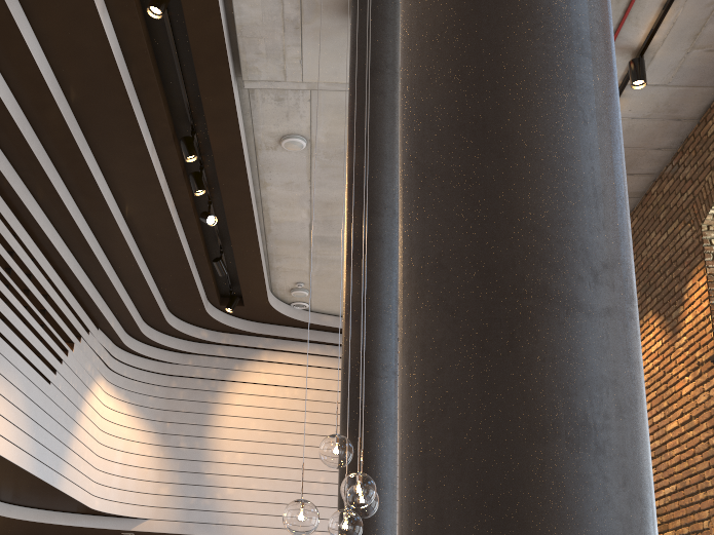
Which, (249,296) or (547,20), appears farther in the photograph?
(249,296)

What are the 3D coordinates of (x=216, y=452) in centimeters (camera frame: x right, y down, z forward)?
(-210, 276, 1327)

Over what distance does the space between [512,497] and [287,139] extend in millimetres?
8202

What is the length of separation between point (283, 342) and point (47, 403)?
484 cm

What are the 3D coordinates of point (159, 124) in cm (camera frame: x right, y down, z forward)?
(-190, -137, 867)

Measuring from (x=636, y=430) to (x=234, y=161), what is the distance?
8.28 m

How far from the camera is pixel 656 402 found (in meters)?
9.61

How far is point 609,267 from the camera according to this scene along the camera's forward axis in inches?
54.1

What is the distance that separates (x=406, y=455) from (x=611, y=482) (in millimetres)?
293

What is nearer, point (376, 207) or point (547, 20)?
point (547, 20)

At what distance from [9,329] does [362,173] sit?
4.22 metres

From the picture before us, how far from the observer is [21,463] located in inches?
352

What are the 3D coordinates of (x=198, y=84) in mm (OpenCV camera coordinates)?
(-1407, -1620, 8055)

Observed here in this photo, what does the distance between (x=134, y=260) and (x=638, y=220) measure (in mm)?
5873

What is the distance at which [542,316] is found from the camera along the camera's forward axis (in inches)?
51.3

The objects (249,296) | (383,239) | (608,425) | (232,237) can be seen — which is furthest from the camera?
(249,296)

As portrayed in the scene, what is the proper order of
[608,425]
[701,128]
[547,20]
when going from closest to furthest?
1. [608,425]
2. [547,20]
3. [701,128]

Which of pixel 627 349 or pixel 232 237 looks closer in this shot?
pixel 627 349

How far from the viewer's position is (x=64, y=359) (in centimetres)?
1041

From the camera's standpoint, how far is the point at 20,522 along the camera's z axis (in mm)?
12073

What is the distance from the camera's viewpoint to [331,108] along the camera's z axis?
28.7ft

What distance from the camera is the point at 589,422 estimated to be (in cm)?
126

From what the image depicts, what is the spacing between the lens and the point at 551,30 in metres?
1.50
